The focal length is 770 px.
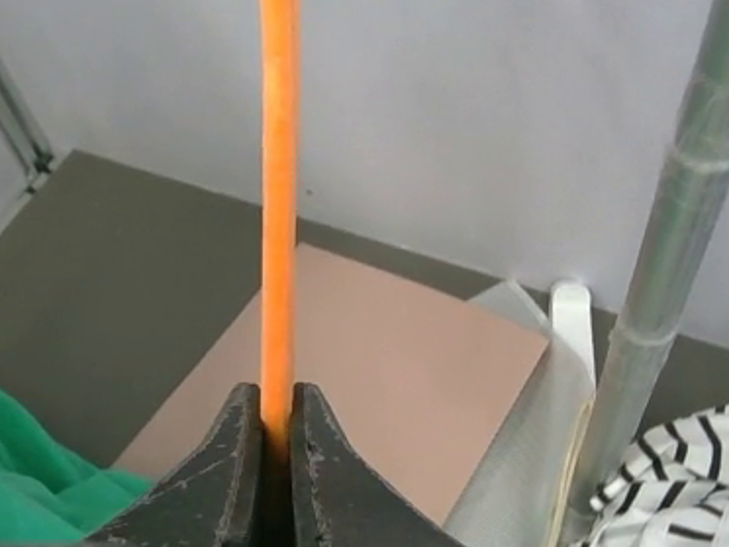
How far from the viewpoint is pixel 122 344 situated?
2.130 feet

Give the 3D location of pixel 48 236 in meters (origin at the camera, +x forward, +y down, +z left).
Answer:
(0.731, -0.037, 0.310)

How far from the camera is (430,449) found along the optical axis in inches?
21.72

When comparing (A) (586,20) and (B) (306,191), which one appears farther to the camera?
(B) (306,191)

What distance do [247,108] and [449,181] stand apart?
17.7cm

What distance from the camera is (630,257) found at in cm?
58.1

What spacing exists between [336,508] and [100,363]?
23.53 inches

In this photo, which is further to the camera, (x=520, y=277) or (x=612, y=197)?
(x=520, y=277)

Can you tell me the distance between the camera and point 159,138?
0.71 m

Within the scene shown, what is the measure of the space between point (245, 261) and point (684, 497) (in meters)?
0.41

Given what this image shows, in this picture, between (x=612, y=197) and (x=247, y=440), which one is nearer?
(x=247, y=440)

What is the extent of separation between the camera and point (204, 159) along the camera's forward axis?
2.339 ft

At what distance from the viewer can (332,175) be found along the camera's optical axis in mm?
653

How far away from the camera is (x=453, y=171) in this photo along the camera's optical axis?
0.59 m

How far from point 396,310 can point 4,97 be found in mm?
457

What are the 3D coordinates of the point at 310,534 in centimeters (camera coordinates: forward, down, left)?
(8.0, 2.8, 0.6)

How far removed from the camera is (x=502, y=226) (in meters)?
0.61

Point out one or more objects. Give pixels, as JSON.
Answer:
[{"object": "hanger", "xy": [275, 112]}]
